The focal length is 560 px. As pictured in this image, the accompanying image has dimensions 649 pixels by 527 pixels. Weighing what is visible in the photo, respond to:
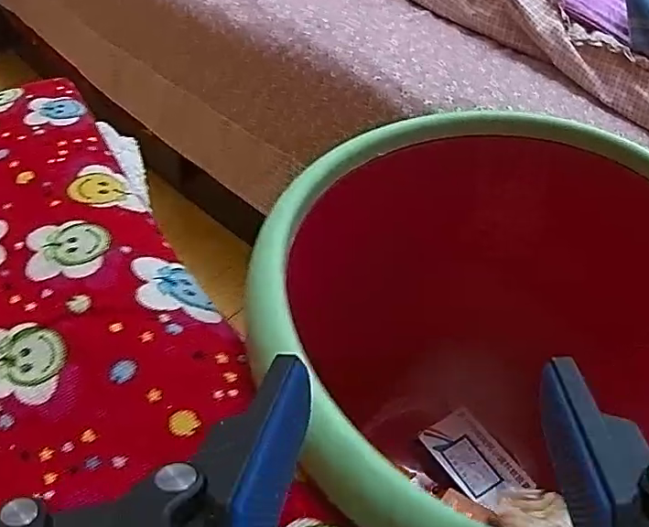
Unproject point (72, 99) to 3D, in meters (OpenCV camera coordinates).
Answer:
(-0.159, -0.096, 0.313)

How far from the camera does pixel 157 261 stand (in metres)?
0.230

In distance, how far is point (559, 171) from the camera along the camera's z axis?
0.293 m

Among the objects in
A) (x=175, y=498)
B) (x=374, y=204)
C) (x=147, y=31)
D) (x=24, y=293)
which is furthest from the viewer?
(x=147, y=31)

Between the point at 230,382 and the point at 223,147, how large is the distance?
2.313ft

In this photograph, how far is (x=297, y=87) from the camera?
0.682m

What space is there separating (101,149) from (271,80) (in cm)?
46.3

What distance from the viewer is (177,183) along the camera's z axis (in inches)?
40.63

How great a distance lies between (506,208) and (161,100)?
74.8cm

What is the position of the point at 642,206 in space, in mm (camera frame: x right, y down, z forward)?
(175, -30, 275)

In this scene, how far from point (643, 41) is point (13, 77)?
149.8 centimetres

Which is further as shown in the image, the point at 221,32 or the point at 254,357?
the point at 221,32

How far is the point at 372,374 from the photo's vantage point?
0.384 m

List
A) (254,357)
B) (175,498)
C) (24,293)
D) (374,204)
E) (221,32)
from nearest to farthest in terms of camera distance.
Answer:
(175,498) < (254,357) < (24,293) < (374,204) < (221,32)

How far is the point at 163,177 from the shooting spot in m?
1.053

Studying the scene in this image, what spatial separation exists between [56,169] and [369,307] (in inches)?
7.59

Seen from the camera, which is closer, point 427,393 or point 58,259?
point 58,259

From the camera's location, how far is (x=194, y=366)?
0.630 ft

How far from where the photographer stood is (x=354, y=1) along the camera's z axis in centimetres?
72.5

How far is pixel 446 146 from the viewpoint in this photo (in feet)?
0.944

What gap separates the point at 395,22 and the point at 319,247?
1.794ft

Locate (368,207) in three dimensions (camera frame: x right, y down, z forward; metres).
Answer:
(0.022, -0.028, 0.279)

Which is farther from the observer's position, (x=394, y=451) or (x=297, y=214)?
(x=394, y=451)
